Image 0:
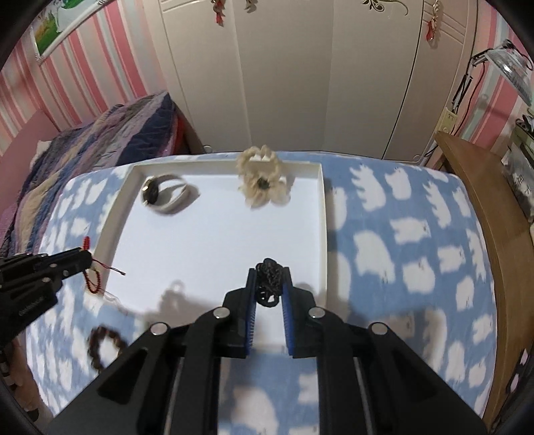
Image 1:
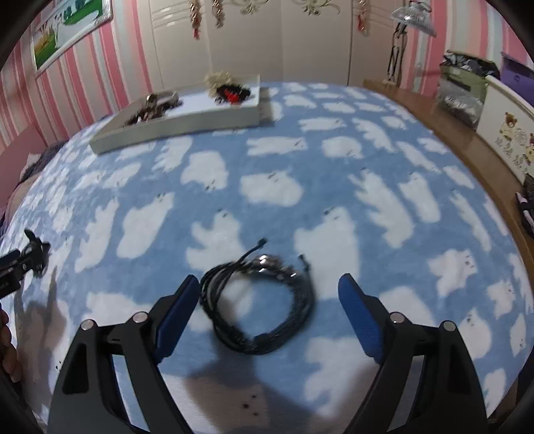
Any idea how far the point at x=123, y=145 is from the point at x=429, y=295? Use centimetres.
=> Around 45.6 centimetres.
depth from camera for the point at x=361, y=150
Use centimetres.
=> Around 23.8 centimetres.
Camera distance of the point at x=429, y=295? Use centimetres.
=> Around 11.8 centimetres.
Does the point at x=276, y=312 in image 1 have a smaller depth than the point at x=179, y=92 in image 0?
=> Yes.
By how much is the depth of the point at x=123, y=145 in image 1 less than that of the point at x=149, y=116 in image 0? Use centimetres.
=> 59.4 centimetres.
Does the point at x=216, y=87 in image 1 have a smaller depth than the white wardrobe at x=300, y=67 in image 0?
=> Yes.
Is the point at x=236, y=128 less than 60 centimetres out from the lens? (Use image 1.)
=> Yes.
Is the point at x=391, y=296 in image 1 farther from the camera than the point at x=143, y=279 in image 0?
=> No.
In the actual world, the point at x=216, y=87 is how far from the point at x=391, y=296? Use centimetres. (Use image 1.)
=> Around 49.0 centimetres.
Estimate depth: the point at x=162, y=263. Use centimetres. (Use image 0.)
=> Around 25.6 centimetres.
